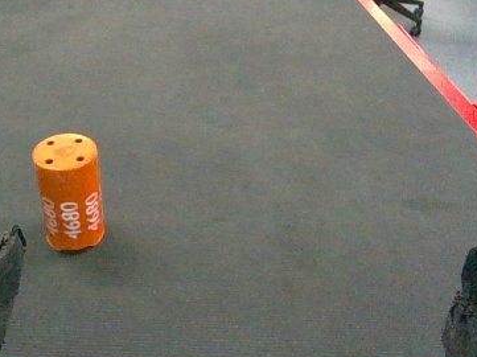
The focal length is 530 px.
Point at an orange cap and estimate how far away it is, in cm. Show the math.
Pixel: (69, 191)
Edges: (61, 134), (81, 250)
Span in pixels = sqrt((81 - 61)^2 + (250 - 134)^2) = 118 px
True span: about 8.8 cm
Depth = focal length * true span / span in pixels = 530 * 8.8 / 118 = 39.5 cm
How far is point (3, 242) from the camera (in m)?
0.10
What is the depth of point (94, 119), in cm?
57.6
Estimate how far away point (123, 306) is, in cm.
36.0
